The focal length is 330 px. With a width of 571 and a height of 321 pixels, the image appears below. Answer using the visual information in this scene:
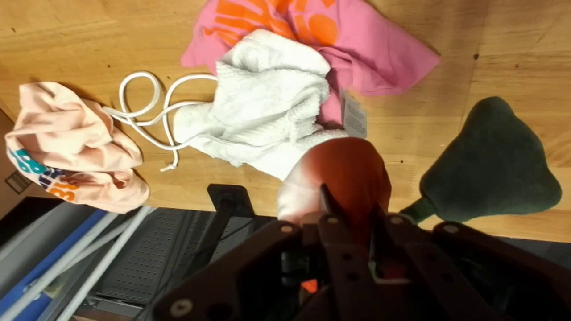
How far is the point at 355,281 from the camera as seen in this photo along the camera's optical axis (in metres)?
0.086

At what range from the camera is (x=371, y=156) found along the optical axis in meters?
0.162

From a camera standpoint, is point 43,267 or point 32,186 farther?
point 43,267

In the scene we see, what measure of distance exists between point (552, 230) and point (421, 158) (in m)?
0.230

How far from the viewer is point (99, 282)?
3.944 feet

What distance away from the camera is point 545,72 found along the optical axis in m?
0.340

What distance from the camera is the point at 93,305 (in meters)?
1.150

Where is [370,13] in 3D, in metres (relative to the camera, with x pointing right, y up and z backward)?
(0.084, 0.150, -0.329)

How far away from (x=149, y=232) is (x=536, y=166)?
1342 millimetres

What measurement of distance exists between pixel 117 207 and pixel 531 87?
71.3 cm

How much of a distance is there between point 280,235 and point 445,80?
0.336 meters

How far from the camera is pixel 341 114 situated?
1.305 ft

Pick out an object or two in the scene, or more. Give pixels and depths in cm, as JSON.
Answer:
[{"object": "soft plush radish", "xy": [352, 162], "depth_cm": 15.7}]

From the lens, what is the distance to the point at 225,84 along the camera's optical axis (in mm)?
364

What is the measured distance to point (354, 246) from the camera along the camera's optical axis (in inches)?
4.07

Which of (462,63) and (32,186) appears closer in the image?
(462,63)

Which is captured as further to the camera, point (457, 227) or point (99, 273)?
point (99, 273)

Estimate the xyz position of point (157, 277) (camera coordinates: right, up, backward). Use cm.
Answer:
(-44.1, -39.1, -111.2)
